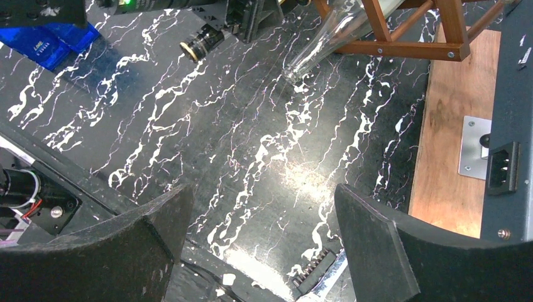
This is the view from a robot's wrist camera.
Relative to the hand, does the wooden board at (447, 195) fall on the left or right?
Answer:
right
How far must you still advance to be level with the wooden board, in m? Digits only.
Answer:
0.136
